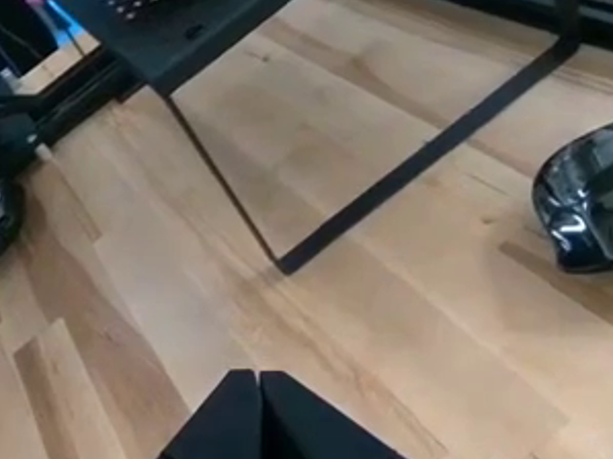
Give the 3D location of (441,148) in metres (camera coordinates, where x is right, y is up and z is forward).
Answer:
(0.079, 0.048, 0.423)

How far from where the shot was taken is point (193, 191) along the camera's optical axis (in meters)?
0.49

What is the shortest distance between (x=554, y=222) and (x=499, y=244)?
39mm

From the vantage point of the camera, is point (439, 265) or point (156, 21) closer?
point (156, 21)

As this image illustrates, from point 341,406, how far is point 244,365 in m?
0.06

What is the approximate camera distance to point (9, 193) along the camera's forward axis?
0.55 meters

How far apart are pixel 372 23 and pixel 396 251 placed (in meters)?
0.23

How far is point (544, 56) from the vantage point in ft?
1.45

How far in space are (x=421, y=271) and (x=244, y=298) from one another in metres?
0.10

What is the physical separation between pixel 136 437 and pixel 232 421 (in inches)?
11.92

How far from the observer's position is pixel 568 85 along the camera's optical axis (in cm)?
41.9

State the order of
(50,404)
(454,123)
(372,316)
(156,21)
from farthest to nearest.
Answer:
(454,123), (50,404), (372,316), (156,21)

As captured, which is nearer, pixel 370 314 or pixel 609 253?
pixel 609 253

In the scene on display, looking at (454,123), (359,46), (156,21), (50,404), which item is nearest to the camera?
(156,21)

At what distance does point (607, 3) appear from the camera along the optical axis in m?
0.42

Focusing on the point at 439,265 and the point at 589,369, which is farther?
the point at 439,265

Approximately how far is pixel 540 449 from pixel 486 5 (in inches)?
12.63

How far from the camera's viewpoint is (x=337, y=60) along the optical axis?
527mm

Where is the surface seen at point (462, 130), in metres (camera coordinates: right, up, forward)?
(0.092, 0.059, 0.427)

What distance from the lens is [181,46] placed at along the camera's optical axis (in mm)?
301

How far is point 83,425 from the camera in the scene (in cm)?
37.6

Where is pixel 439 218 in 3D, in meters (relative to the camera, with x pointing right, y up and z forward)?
(0.072, 0.005, 0.387)

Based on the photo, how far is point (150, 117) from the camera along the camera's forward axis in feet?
1.90
